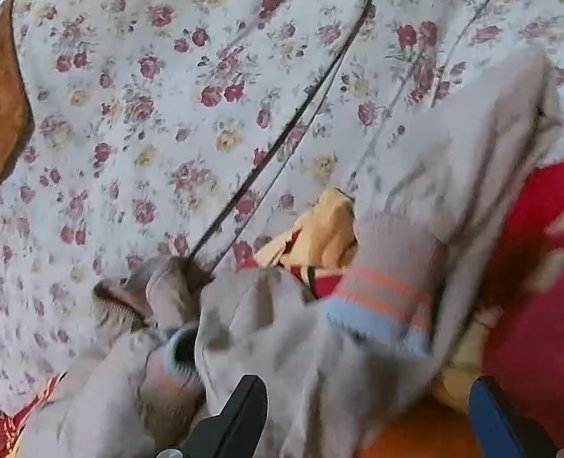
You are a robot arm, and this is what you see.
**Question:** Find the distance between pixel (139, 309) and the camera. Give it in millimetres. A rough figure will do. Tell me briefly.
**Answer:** In camera coordinates, pixel (139, 309) has a depth of 398 mm.

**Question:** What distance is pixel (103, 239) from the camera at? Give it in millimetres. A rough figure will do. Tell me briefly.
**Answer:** In camera coordinates, pixel (103, 239) has a depth of 410 mm.

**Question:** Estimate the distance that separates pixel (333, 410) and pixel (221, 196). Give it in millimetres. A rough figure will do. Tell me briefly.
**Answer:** Measured in 3D, the distance from pixel (333, 410) to pixel (221, 196) is 245 mm.

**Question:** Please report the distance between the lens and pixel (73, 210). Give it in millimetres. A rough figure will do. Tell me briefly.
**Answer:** Along the camera's viewing axis, pixel (73, 210) is 427 mm out.

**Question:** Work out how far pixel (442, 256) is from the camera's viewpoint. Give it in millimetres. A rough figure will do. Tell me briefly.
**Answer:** Pixel (442, 256) appears at a camera distance of 147 mm.

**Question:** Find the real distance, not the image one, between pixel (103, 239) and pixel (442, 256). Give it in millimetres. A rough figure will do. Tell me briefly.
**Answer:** A string stretched from pixel (103, 239) to pixel (442, 256) would measure 383 mm.

